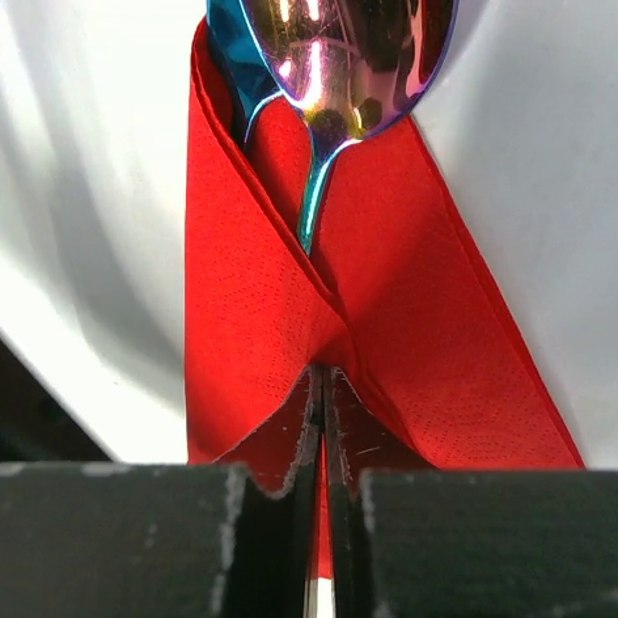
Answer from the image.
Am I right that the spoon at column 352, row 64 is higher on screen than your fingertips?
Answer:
yes
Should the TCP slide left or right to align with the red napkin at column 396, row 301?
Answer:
right
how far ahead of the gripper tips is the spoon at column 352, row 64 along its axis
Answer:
1.6 cm
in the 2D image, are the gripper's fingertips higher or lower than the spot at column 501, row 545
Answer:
higher
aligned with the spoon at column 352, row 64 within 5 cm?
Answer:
no
